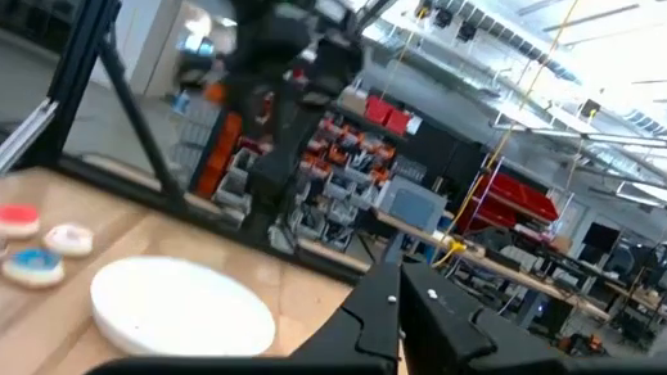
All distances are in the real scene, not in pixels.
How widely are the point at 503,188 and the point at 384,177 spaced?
5.895 ft

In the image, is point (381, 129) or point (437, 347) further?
point (381, 129)

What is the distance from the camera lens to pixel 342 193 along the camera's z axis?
2174 millimetres

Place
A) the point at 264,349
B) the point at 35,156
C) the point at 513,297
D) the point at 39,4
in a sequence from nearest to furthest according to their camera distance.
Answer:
1. the point at 264,349
2. the point at 35,156
3. the point at 513,297
4. the point at 39,4

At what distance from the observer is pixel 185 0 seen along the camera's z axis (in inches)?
170.81

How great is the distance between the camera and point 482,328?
0.207 feet

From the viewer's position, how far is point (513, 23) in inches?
145.31

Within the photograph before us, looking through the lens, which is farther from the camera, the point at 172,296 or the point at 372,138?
the point at 372,138

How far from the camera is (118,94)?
0.660 m

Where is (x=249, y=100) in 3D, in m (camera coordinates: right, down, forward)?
(-0.094, -0.098, 0.479)

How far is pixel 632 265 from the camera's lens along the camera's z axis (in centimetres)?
426.0

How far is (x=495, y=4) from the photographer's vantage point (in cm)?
361.0

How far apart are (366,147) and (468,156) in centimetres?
211.0

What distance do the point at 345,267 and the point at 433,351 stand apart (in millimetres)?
740

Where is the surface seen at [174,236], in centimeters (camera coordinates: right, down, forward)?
(-23.8, 7.5, 63.2)

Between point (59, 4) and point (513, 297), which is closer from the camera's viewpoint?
point (513, 297)

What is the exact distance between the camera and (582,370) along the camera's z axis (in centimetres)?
3.2

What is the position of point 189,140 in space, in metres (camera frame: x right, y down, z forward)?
(-0.837, -0.272, 2.478)

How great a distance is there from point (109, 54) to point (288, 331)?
487 mm

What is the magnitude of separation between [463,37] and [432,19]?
362 mm

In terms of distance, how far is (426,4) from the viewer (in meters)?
4.098

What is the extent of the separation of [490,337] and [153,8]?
4.986 meters

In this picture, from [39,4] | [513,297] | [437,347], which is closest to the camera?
[437,347]
